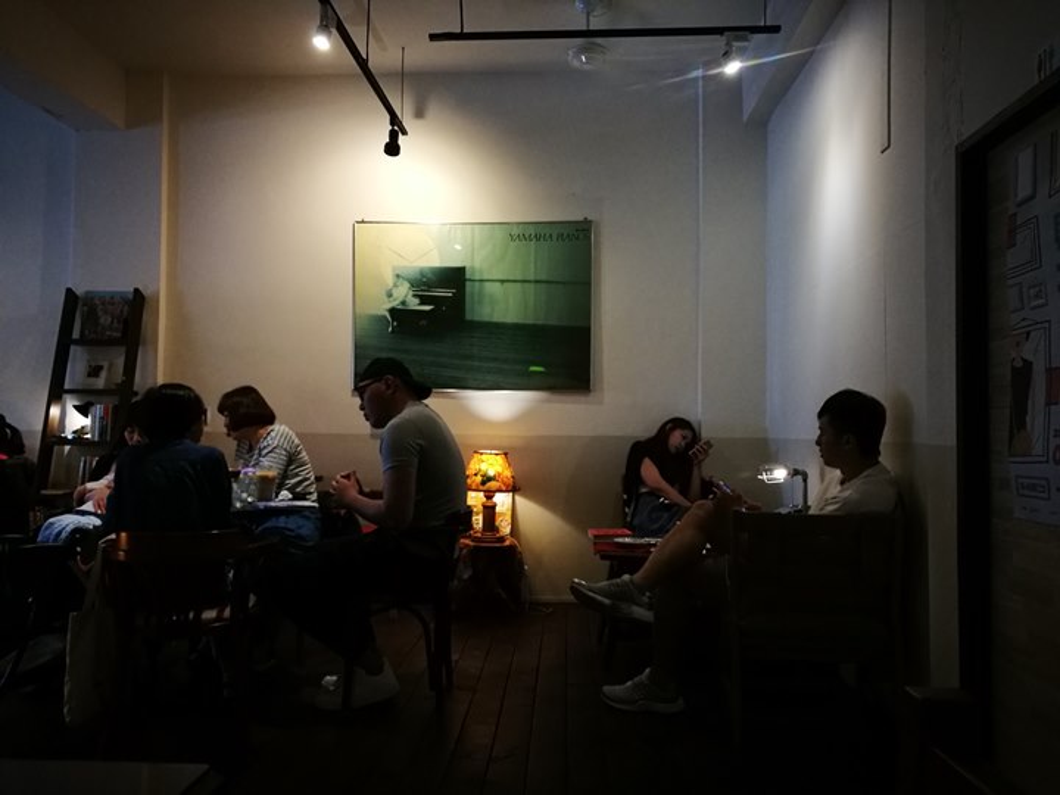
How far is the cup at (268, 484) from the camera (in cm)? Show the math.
Edges: (266, 470), (266, 502)
True span ≈ 12.0 cm
Apparent span = 502 − 470 = 32 px
Focal length ≈ 830 px
Distance = focal length × true span ÷ apparent span = 830 × 12.0 ÷ 32 = 311.2 cm
